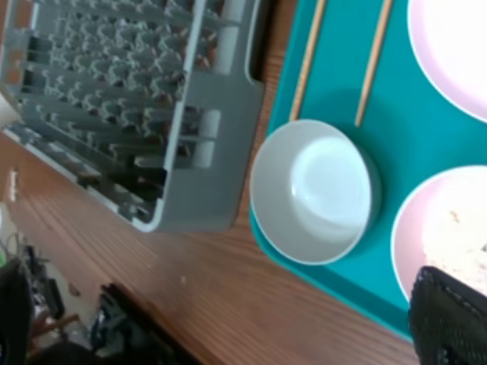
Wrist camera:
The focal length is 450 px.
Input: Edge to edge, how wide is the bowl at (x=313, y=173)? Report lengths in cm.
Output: 11.5 cm
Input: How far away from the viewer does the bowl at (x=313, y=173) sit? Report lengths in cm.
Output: 42.2 cm
